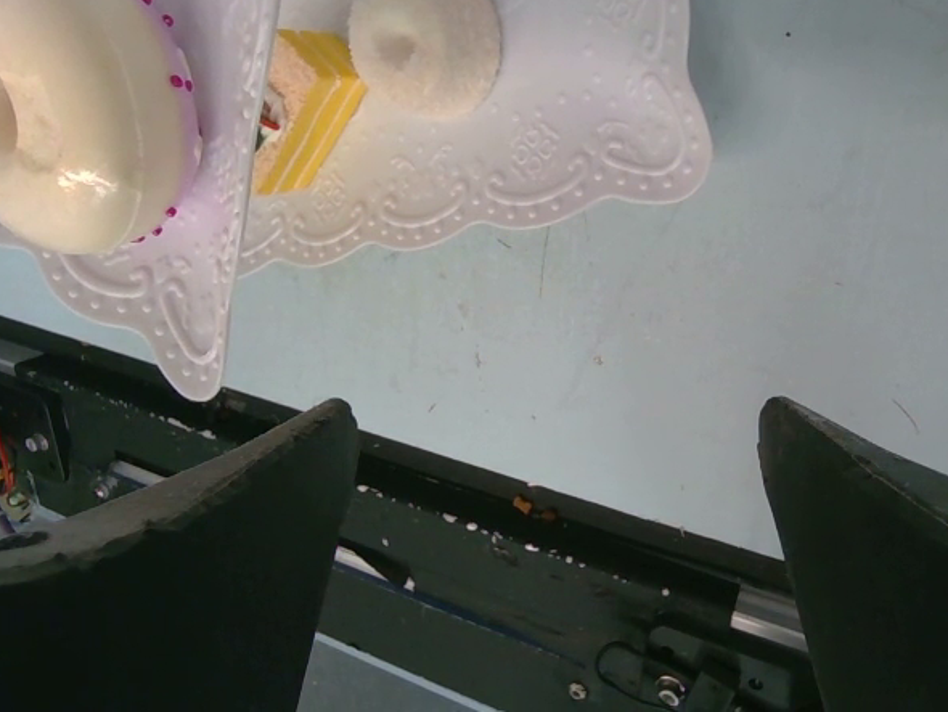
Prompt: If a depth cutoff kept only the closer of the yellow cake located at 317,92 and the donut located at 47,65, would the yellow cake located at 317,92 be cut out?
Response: Yes

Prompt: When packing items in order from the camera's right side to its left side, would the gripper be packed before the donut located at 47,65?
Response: Yes

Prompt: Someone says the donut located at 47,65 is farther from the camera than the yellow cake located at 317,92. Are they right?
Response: No

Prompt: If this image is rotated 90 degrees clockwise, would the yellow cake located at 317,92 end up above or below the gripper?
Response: Above

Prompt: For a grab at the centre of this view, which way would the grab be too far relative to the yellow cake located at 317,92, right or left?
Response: Right

